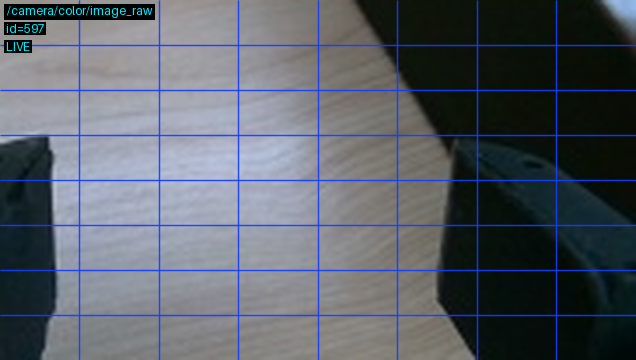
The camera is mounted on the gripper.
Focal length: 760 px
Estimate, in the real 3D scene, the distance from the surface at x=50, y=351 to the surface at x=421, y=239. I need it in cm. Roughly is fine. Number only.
9

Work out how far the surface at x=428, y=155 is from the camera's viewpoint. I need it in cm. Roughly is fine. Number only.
20

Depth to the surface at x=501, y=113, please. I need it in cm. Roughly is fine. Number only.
18

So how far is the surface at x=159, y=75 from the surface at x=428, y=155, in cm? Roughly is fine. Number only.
7

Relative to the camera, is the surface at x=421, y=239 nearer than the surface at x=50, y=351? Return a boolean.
false

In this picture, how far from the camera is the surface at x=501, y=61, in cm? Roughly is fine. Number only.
18

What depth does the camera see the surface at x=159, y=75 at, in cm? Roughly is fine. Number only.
19

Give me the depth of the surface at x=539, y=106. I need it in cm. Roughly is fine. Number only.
17

